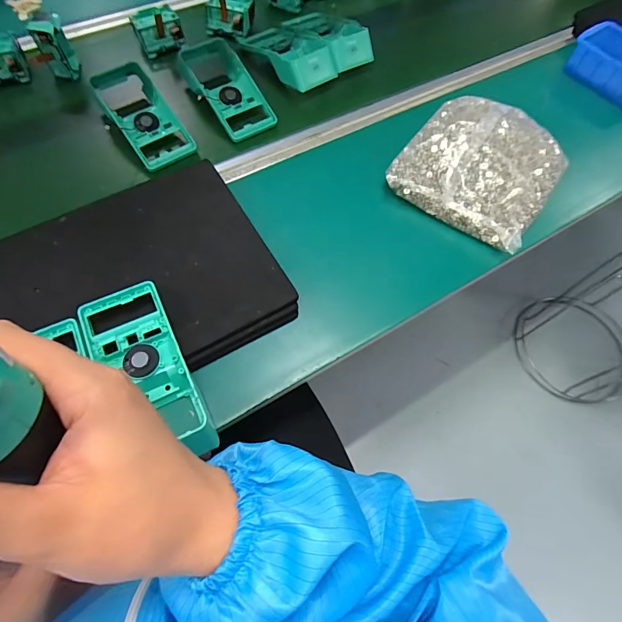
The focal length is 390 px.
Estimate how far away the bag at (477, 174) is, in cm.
54.3
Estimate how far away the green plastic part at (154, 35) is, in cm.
68.0
